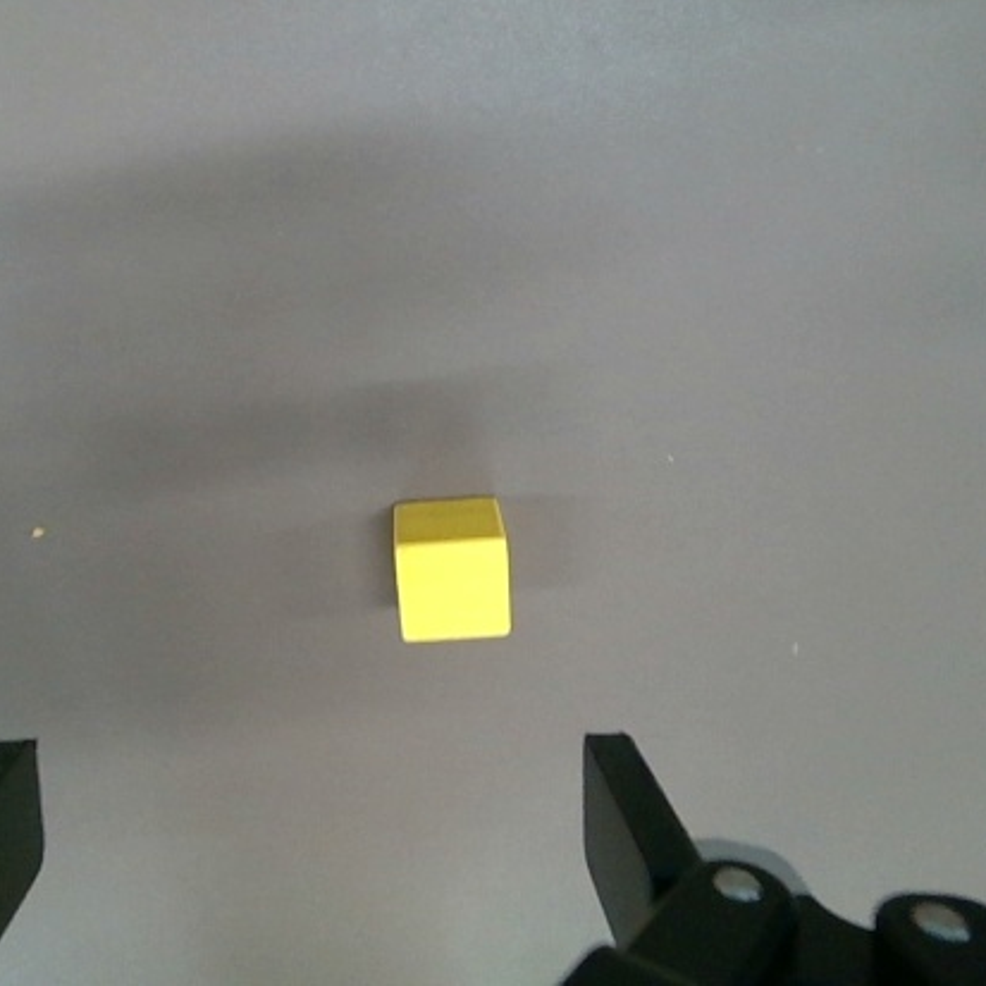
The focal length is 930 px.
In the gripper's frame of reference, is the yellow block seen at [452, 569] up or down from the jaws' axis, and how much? Down 36 mm
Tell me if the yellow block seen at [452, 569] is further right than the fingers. Yes
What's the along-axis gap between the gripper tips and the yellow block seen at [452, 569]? 244 mm
